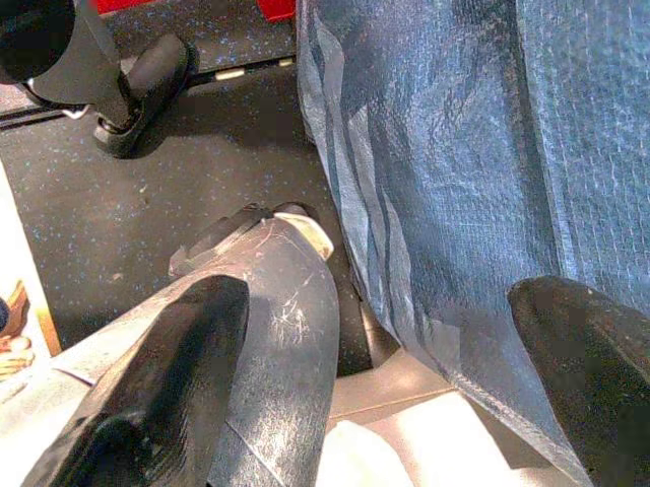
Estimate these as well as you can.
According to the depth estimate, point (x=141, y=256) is 64 cm from the camera.
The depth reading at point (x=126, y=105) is 53 cm.
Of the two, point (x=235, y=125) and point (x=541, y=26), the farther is point (x=235, y=125).
